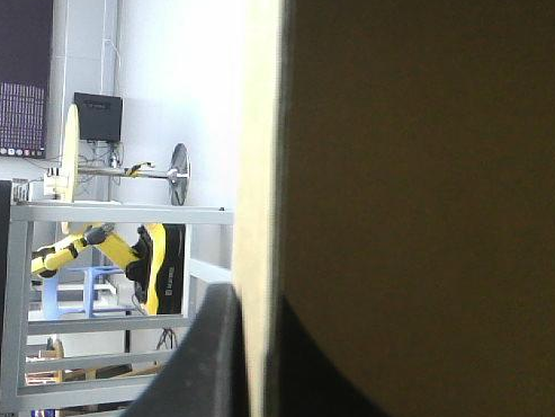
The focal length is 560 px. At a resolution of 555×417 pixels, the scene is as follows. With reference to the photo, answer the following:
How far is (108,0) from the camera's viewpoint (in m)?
5.107

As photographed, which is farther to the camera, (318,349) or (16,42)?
(16,42)

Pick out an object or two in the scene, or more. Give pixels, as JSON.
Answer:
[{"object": "board", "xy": [426, 160]}]

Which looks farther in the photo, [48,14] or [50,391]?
[48,14]

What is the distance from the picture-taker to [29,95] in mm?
4853

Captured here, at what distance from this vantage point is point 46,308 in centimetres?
445.1

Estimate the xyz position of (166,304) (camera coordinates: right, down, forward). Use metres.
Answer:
(-0.720, 0.621, 3.594)

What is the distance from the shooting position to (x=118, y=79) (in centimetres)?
507.9

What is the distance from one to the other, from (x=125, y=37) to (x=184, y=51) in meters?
1.556

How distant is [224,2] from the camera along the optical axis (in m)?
3.139

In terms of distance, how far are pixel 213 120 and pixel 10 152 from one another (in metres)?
2.582

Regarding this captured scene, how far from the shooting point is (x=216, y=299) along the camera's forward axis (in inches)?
4.24

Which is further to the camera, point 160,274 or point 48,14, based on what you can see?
point 48,14

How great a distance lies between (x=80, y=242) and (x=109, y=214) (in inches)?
73.02

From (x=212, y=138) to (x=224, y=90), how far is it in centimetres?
28.4

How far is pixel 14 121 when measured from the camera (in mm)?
4813

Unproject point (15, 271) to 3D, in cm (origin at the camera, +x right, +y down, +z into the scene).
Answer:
(-85.6, 20.4, 179.2)

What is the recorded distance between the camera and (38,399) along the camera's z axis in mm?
2156
